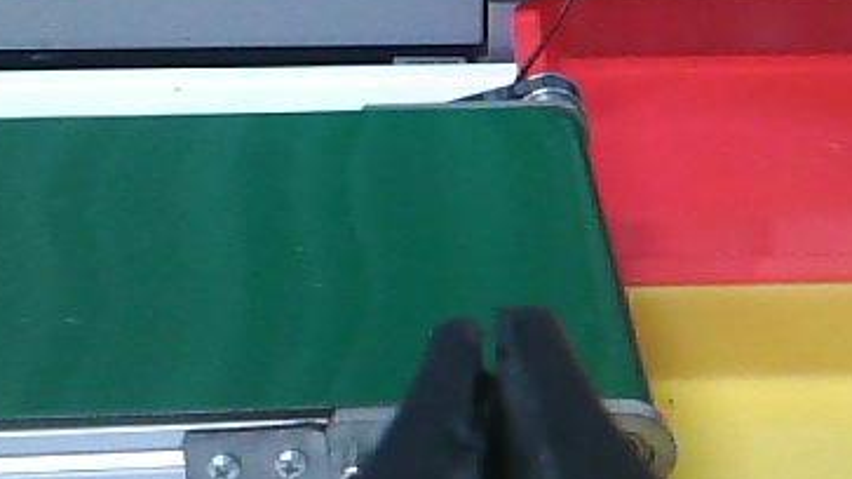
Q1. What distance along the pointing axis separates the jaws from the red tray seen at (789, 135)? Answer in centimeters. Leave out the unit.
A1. 39.6

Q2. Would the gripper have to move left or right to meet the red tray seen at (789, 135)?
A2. right

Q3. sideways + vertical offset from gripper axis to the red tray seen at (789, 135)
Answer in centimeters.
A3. right 13.5 / down 13.5

